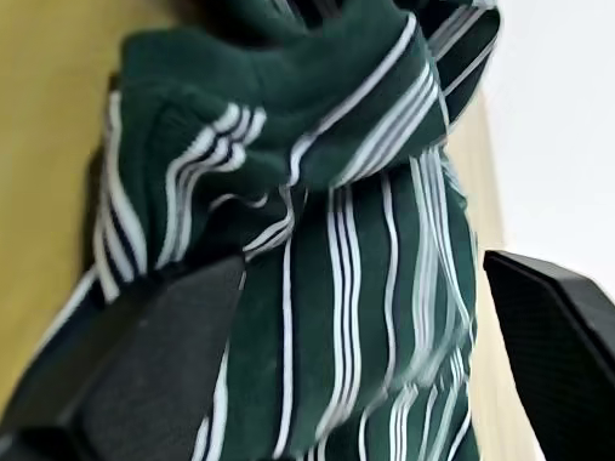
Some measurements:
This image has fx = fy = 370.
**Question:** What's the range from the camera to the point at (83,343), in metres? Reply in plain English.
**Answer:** 0.063 meters, roughly.

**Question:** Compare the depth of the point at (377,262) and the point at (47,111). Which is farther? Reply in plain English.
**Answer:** Looks like the point at (377,262).

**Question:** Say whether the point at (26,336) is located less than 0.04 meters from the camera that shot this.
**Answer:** No

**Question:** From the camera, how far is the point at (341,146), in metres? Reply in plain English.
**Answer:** Looks like 0.111 meters.

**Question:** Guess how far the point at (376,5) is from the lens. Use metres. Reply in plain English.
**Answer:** I'd estimate 0.105 meters.

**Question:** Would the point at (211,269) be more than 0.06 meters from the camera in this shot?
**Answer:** Yes

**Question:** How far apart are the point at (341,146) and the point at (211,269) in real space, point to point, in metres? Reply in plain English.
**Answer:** My estimate is 0.054 meters.

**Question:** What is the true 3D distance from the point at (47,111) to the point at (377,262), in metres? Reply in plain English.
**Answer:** Approximately 0.107 meters.

